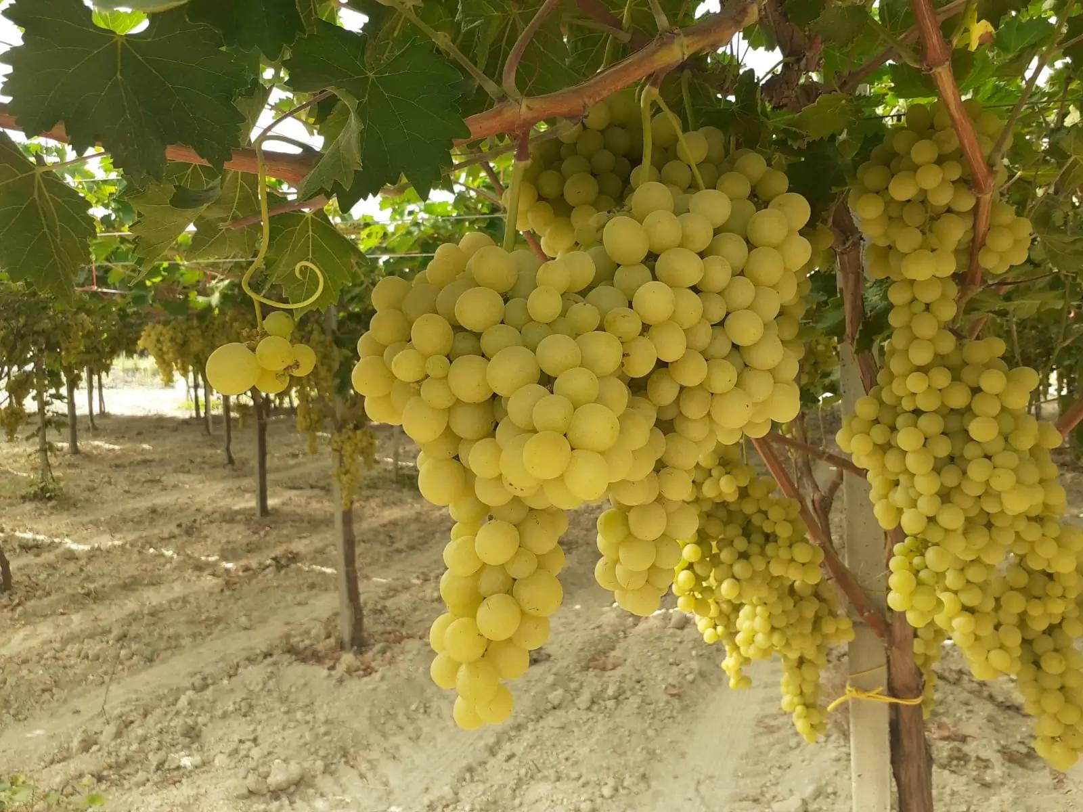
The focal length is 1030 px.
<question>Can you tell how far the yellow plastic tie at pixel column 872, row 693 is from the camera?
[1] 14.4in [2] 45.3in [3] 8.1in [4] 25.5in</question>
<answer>2</answer>
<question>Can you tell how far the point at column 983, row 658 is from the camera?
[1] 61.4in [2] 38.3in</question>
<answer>2</answer>
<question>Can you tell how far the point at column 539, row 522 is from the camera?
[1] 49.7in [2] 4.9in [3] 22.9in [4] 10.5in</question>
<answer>3</answer>
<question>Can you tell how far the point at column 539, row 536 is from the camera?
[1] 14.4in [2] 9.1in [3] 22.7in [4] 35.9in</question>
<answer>3</answer>
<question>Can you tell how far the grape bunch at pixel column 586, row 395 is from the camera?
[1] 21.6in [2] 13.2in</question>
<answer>1</answer>
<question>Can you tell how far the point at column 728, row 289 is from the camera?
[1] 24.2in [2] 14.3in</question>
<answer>1</answer>
